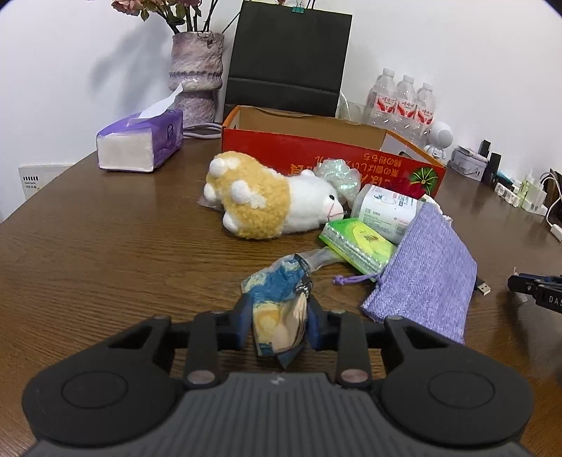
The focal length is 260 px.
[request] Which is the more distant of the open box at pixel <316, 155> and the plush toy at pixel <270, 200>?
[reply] The open box
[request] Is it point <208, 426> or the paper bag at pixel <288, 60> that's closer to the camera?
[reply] Point <208, 426>
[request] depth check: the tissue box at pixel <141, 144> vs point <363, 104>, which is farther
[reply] Point <363, 104>
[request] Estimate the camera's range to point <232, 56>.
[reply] 0.468m
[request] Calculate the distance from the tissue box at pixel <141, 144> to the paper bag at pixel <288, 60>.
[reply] 0.376m
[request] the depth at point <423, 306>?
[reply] 0.171m
